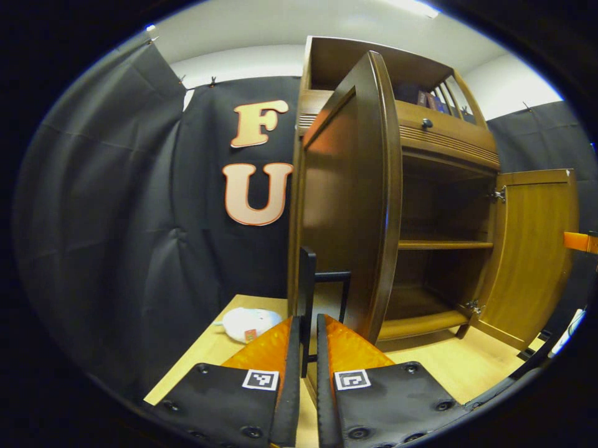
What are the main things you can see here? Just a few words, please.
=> Wooden cabinet, two decorative letters, black curtains, white object, gripper fingers
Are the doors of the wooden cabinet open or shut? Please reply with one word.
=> Open
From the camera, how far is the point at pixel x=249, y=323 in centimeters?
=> 51.4cm
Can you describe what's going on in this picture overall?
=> A gripper with two orange-and-black fingers is held up in front of a brown wooden cabinet that stands on a light wooden surface. Black fabric hangs around the area, with large decorative letters on it to the left of the cabinet. A white object lies on the surface near the gripper.
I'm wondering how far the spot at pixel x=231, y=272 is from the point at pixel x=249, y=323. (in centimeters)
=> 48.3cm
